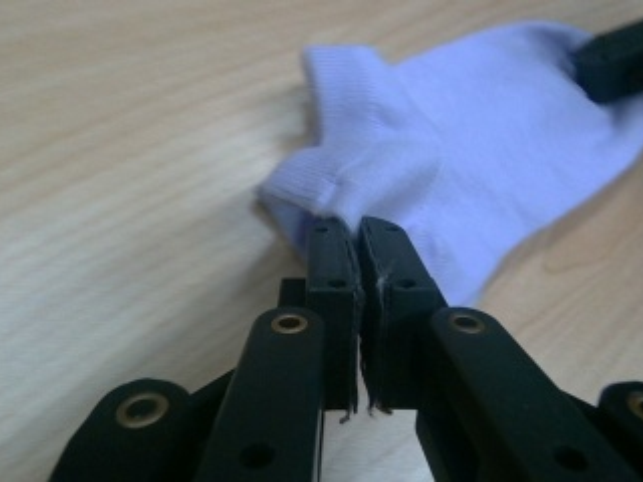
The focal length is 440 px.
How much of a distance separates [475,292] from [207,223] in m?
0.09

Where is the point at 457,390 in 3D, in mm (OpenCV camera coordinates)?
(19, 21, 61)

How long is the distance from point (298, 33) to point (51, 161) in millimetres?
108

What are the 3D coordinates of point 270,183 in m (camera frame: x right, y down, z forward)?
(-0.015, -0.016, 0.125)

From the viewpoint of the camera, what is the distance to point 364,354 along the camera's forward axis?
8.5 centimetres

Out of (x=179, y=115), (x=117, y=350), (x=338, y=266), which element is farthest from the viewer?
(x=179, y=115)

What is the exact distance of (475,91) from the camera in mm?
185

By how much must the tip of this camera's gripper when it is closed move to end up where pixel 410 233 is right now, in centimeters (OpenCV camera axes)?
(2.0, -1.0, 2.1)

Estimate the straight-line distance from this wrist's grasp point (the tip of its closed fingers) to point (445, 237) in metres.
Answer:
0.04

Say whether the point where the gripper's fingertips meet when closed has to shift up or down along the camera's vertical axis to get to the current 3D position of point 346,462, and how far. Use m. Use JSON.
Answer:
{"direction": "down", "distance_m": 0.050}

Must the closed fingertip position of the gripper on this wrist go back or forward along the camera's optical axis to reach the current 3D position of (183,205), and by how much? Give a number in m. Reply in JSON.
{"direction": "forward", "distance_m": 0.019}

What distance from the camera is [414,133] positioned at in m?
0.15

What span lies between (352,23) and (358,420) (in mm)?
163

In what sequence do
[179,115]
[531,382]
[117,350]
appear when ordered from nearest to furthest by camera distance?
1. [531,382]
2. [117,350]
3. [179,115]

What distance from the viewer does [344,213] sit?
0.11 metres

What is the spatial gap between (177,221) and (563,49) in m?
0.19

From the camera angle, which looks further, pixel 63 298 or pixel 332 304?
pixel 63 298

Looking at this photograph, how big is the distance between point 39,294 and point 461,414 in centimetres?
10.7

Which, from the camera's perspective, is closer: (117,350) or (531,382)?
(531,382)

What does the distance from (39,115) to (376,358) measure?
12.8cm

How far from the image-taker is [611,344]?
0.492 feet

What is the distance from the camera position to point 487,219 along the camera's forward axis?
0.505ft

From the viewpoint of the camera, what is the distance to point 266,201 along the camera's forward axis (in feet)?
0.45

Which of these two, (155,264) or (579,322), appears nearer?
(155,264)

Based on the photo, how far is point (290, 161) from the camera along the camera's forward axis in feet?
0.41

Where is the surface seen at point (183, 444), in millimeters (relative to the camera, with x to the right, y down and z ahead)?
(-18, 26, 56)

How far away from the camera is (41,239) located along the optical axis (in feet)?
0.39
